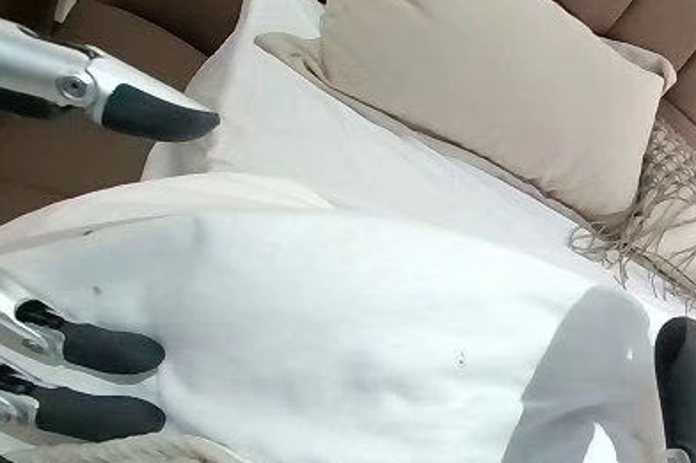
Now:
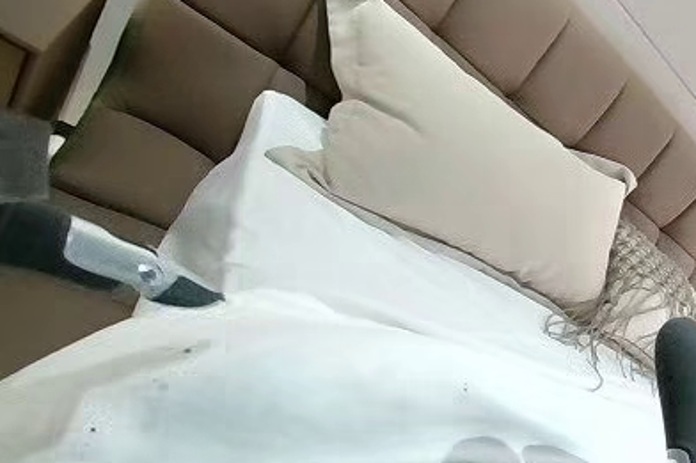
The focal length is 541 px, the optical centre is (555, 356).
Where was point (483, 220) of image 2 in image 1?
[500, 119]
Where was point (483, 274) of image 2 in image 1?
[501, 181]
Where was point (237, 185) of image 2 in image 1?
[224, 76]
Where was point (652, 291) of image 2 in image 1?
[689, 202]
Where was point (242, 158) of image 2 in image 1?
[231, 47]
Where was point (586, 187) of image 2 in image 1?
[618, 83]
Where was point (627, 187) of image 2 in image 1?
[665, 82]
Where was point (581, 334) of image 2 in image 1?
[609, 249]
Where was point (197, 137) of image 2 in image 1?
[188, 28]
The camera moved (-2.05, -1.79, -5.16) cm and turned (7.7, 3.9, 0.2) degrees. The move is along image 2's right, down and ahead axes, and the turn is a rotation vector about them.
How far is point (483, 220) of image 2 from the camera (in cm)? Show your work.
Match in image 1: (500, 119)
Lens distortion: small
Without the rotation = (500, 119) rotated by (-7.7, -3.9, -0.2) degrees = (465, 200)
Parallax in y = 200 - 220 = -20 px
Pixels from centre = 200 - 356 = -156 px
Depth = (focal length · move down - pixels from centre · move ahead) / parallax = (541 · (-1.79) - (-156) · (-5.16)) / (-20) = (-968.39 - 804.96) / (-20) = -1773.35 / (-20) = 88.7 cm
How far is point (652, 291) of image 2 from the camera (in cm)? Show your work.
Match in image 1: (689, 202)
Lens distortion: small
Without the rotation = (689, 202) rotated by (-7.7, -3.9, -0.2) degrees = (647, 279)
Parallax in y = 279 - 291 = -12 px
Pixels from centre = 279 - 356 = -77 px
Depth = (focal length · move down - pixels from centre · move ahead) / parallax = (541 · (-1.79) - (-77) · (-5.16)) / (-12) = (-968.39 - 397.32) / (-12) = -1365.71 / (-12) = 113.8 cm
